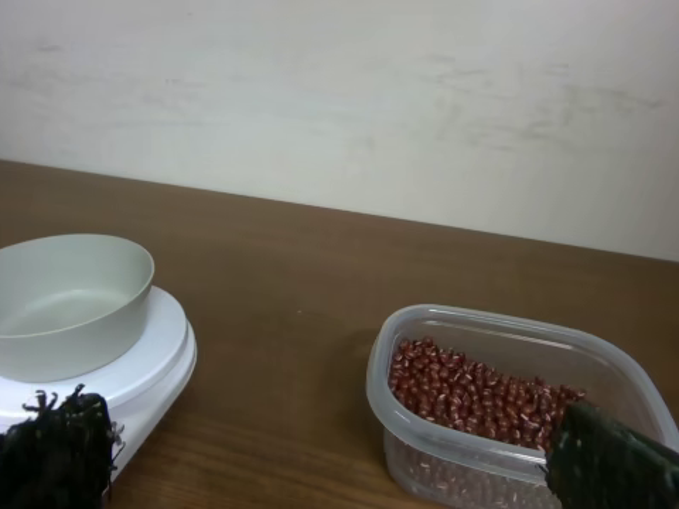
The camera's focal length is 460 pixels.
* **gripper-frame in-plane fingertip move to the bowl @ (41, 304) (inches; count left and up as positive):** (+8.6, -4.0)
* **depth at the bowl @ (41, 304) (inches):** 13.1
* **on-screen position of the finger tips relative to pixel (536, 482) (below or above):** above
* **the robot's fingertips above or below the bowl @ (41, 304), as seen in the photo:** below
